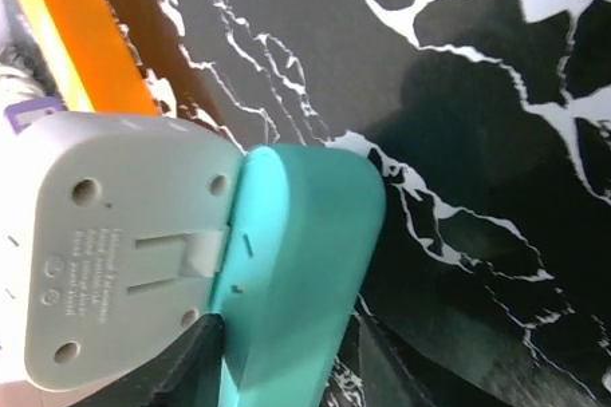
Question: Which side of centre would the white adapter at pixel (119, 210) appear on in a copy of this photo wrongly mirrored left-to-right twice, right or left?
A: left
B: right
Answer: A: left

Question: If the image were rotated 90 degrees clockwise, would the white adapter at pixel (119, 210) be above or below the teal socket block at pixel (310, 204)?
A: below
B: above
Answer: B: above

